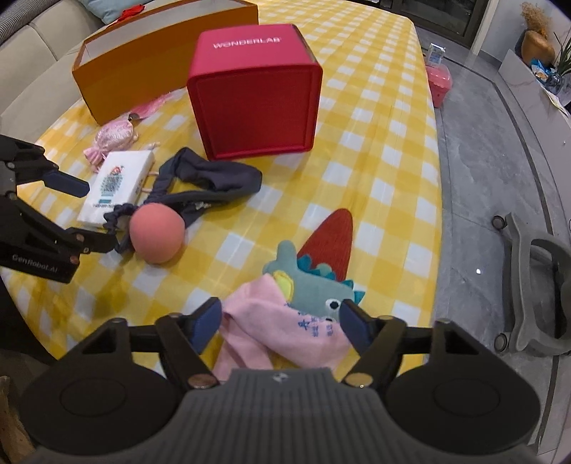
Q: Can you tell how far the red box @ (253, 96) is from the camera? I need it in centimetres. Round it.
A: About 21 cm.
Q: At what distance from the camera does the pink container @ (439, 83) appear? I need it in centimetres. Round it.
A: About 84 cm.
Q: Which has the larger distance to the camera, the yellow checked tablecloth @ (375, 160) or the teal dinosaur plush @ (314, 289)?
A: The yellow checked tablecloth.
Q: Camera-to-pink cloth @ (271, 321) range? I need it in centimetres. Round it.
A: About 17 cm.
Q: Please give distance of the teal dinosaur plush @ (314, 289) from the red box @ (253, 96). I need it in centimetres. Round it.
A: About 17 cm.
